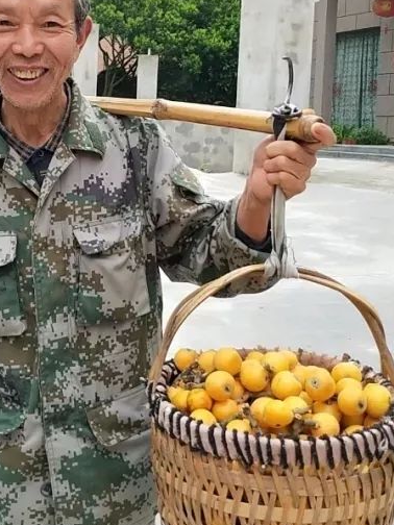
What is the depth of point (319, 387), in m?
1.44
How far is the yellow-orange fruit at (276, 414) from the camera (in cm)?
134.4
